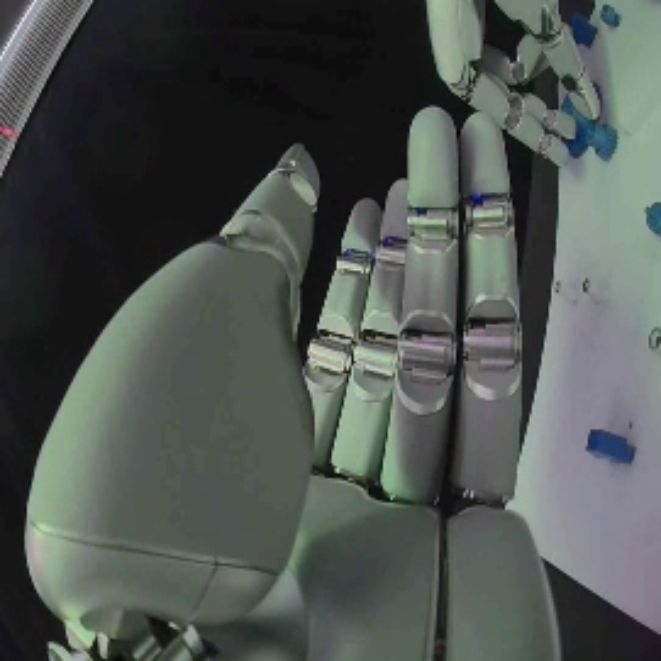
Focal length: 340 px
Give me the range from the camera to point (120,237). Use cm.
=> Estimated at 67.8 centimeters.
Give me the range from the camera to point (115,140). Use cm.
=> Estimated at 71.7 centimeters.
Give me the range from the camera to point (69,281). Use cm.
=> Estimated at 67.5 centimeters.
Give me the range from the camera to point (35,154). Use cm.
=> Estimated at 74.8 centimeters.
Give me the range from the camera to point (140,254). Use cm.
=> Estimated at 66.9 centimeters.
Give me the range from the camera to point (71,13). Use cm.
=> Estimated at 78.2 centimeters.
